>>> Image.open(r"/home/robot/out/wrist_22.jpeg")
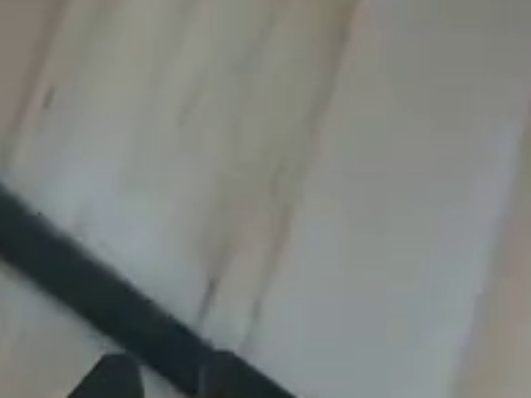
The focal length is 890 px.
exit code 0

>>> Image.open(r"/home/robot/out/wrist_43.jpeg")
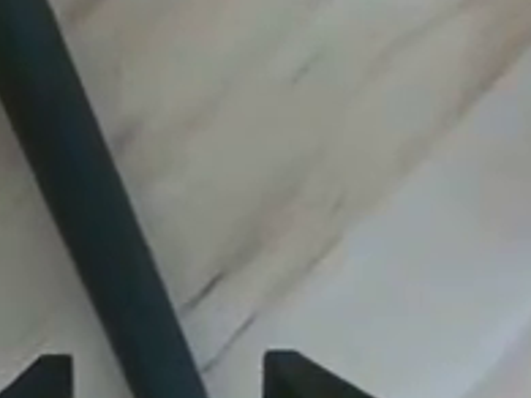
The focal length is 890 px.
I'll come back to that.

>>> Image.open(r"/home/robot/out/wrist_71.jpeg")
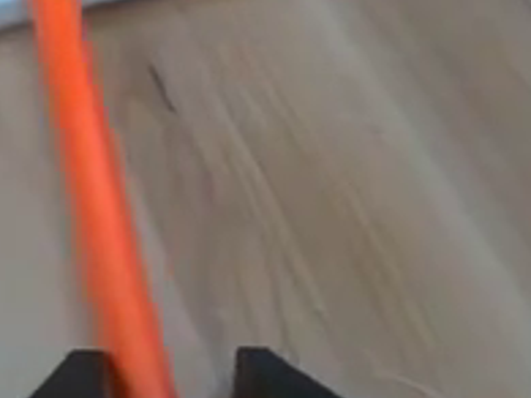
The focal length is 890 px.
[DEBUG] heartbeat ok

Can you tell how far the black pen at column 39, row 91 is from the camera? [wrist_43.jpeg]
about 10.4 cm
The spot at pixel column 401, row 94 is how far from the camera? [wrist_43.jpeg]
about 14.3 cm
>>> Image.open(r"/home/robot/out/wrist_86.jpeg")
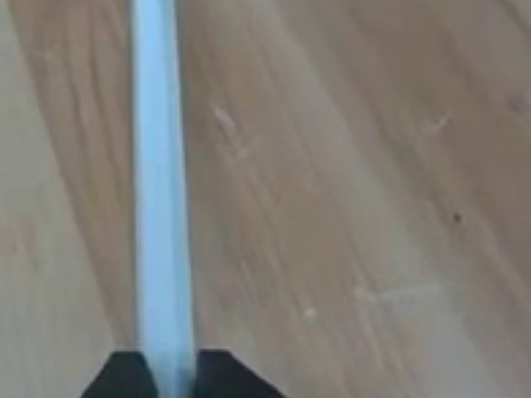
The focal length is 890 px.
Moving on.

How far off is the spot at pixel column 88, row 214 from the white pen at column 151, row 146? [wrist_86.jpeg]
about 1.5 cm
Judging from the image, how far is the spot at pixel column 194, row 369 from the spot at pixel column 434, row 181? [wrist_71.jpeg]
about 4.8 cm
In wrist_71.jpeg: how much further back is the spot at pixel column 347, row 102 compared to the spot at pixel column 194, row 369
about 2.9 cm
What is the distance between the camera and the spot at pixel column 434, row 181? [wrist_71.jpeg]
about 14.0 cm
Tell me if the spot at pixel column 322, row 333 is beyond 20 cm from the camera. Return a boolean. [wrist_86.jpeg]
false
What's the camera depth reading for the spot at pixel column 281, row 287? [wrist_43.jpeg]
about 13.9 cm
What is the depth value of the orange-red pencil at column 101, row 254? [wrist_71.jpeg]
about 11.9 cm
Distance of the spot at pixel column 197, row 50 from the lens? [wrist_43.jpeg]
about 12.2 cm
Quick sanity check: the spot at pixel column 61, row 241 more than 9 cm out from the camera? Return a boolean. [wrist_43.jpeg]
true
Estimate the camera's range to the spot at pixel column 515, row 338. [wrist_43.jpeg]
about 17.1 cm
